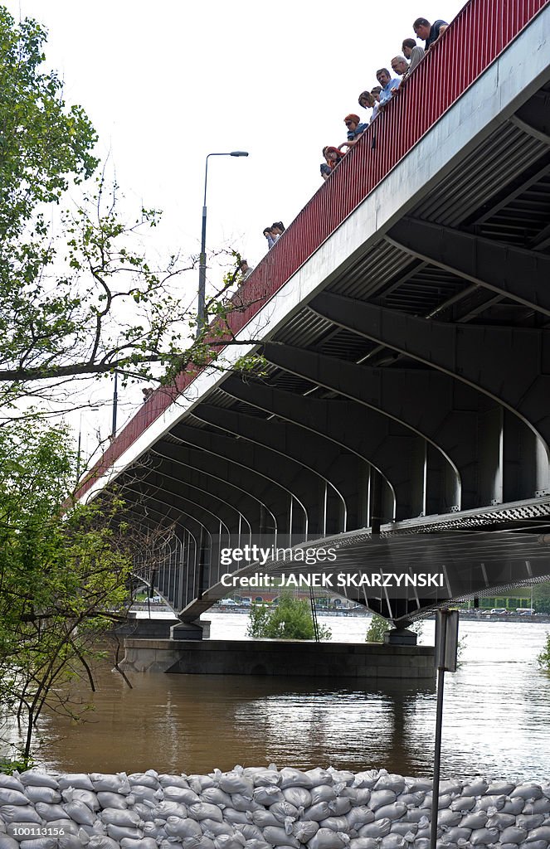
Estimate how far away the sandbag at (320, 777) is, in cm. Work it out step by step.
Endpoints: (305, 775), (331, 775)
Real span ≈ 28.3 cm
Span in the image = 331 − 305 = 26 px
Focal length ≈ 1080 px
Distance from the camera = focal length × real span ÷ span in the image = 1080 × 28.3 ÷ 26 = 1175.5 cm
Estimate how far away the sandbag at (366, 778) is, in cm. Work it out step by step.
Endpoints: (354, 778), (378, 778)
Real span ≈ 26.9 cm
Span in the image = 378 − 354 = 24 px
Distance from the camera = focal length × real span ÷ span in the image = 1080 × 26.9 ÷ 24 = 1210.5 cm
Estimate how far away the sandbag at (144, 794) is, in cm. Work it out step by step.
Endpoints: (130, 794), (157, 799)
Real span ≈ 28.7 cm
Span in the image = √((157 − 130)² + (799 − 794)²) = 27 px
Distance from the camera = focal length × real span ÷ span in the image = 1080 × 28.7 ÷ 27 = 1148.0 cm
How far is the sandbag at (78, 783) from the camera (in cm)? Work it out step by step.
Endpoints: (58, 782), (92, 783)
Real span ≈ 35.2 cm
Span in the image = √((92 − 58)² + (783 − 782)²) = 34 px
Distance from the camera = focal length × real span ÷ span in the image = 1080 × 35.2 ÷ 34 = 1118.1 cm
